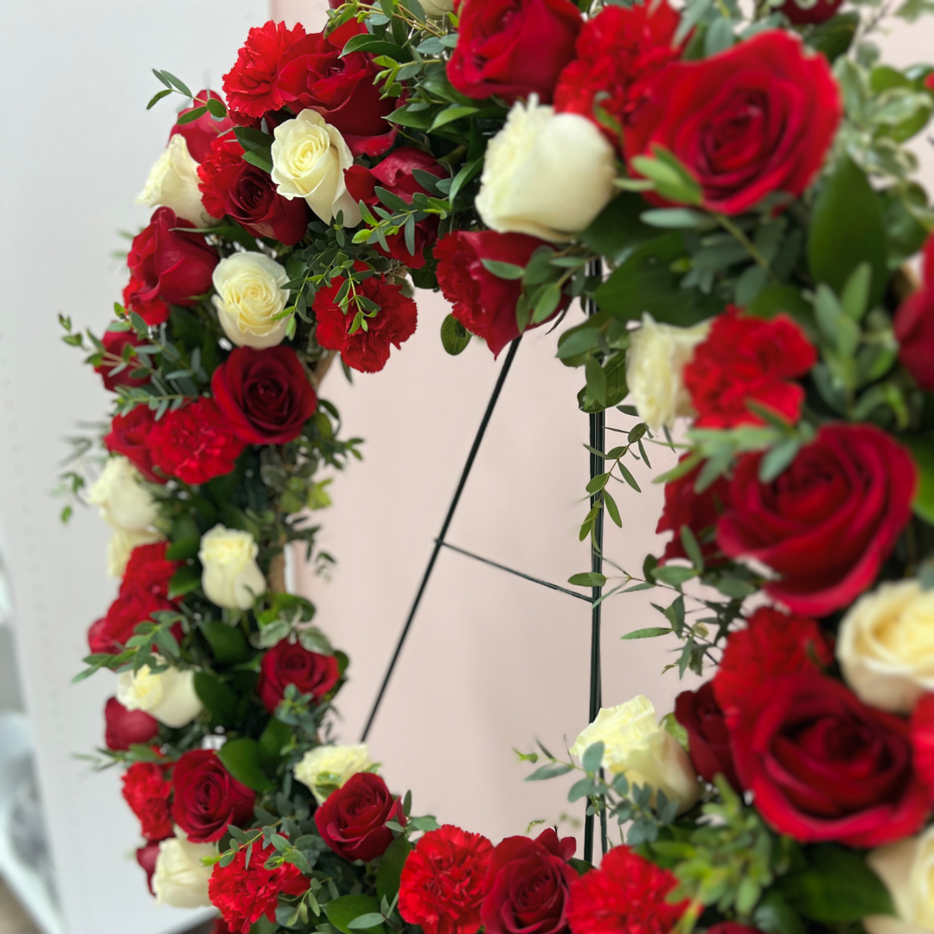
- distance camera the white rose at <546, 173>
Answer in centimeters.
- The camera is 44.8 cm from the white rose at <546, 173>.
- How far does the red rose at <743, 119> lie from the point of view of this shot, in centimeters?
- Maybe 41.3 cm.
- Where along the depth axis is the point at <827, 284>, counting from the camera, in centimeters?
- It's 42.0 cm away.
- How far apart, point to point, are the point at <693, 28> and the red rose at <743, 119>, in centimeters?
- Best guess: 5.8 cm.
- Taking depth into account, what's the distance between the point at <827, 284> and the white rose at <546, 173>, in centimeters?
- Best guess: 10.9 cm.
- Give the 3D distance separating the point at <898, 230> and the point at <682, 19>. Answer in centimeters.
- That's roughly 11.3 cm.
